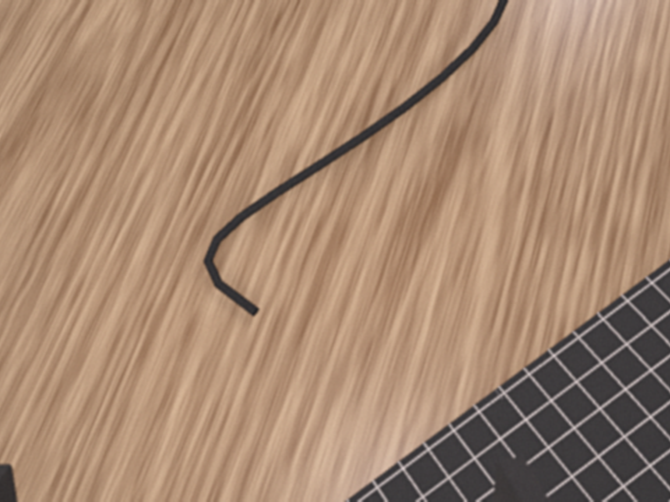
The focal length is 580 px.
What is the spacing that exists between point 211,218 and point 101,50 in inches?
4.47

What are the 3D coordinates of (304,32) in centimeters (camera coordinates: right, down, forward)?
(-1.4, -10.1, 27.0)

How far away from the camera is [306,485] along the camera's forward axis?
0.672 ft

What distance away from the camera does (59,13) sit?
0.975ft

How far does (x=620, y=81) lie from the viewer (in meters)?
0.238

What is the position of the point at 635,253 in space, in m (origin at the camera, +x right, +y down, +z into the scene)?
(0.109, 0.001, 0.215)

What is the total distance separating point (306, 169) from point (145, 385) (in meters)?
0.108

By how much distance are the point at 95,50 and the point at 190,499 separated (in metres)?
0.215

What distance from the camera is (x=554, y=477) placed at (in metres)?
0.194

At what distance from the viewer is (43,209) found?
259 millimetres

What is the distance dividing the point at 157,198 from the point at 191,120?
40 mm

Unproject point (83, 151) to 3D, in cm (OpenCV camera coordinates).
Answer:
(-11.7, -4.6, 26.6)

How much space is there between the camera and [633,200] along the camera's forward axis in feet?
0.727

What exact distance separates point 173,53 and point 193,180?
71 millimetres

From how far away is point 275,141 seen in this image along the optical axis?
253mm

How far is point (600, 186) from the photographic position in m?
0.225

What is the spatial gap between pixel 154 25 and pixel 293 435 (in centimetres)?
20.7

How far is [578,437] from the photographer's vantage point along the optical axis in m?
0.197
